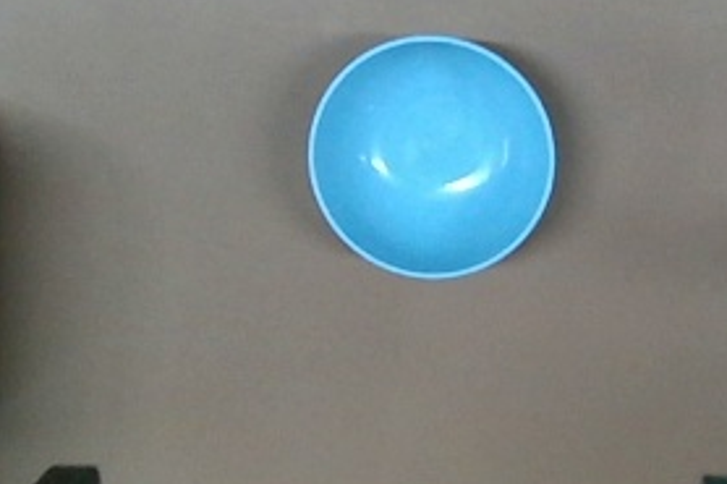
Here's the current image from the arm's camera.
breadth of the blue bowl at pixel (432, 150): 135 mm
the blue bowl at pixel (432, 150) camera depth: 590 mm
